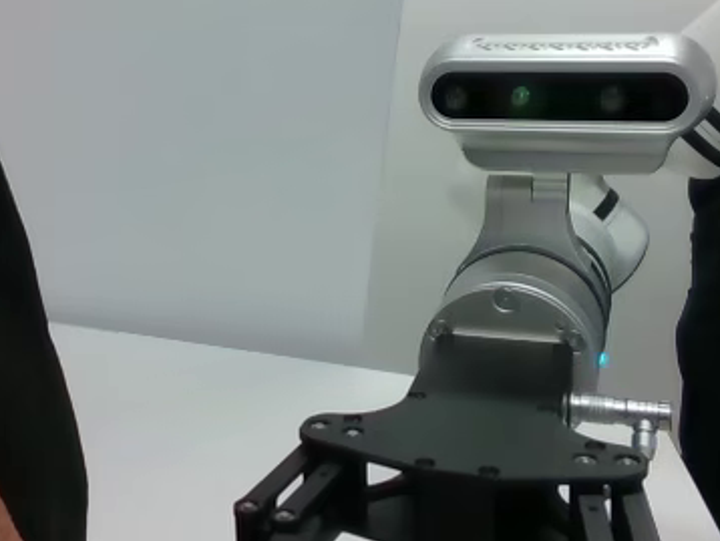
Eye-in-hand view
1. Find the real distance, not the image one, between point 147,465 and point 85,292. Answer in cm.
29.0
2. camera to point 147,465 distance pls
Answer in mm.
648
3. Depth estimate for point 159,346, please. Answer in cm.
86.3
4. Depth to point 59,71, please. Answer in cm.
87.8
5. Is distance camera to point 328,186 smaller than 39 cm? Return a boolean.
false
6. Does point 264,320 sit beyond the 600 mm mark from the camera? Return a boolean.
true
